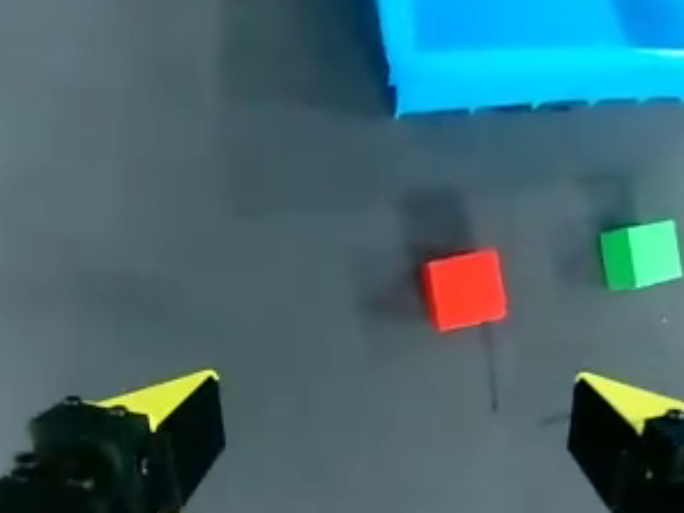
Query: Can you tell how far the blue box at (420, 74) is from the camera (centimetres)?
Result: 17.5cm
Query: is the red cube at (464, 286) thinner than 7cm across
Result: Yes
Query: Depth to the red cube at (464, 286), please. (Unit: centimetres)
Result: 20.0cm
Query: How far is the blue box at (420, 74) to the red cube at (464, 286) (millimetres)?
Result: 88mm
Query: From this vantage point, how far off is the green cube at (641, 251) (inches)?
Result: 8.1in
